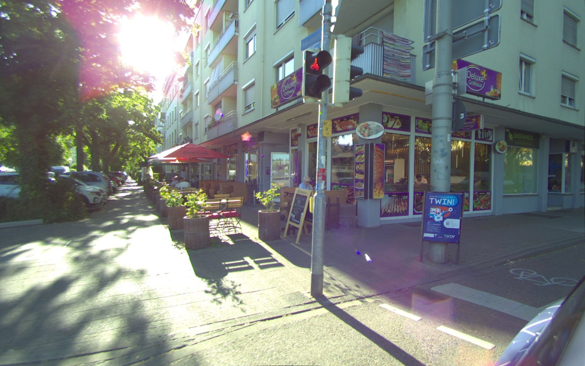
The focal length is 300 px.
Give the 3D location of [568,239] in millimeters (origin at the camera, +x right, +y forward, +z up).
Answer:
(6538, 7075, -1346)

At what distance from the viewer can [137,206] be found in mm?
13759

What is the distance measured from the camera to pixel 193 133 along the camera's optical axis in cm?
2913

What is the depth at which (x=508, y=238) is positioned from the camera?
22.6 feet

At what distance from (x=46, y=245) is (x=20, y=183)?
4777mm

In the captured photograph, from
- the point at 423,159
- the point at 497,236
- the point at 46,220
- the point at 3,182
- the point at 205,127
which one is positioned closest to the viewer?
the point at 497,236

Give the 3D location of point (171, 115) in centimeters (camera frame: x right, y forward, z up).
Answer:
(-1729, 4467, 903)

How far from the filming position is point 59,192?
969 centimetres

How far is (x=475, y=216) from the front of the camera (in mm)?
9967

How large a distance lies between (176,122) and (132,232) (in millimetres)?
35307

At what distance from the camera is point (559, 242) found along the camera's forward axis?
6.73 metres

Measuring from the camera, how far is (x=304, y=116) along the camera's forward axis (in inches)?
396

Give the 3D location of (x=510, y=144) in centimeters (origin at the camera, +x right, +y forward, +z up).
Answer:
(796, 1085, 122)

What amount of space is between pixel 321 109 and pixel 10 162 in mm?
10293

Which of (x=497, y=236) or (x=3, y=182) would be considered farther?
(x=3, y=182)

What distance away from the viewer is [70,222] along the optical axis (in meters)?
9.12

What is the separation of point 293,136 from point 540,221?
8443mm

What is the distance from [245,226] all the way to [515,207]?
34.5 feet

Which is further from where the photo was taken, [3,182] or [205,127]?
[205,127]

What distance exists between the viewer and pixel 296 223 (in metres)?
8.51

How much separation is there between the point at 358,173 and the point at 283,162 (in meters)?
5.96

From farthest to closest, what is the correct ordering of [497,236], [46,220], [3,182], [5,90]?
[3,182] → [46,220] → [5,90] → [497,236]

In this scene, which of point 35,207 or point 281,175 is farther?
point 281,175
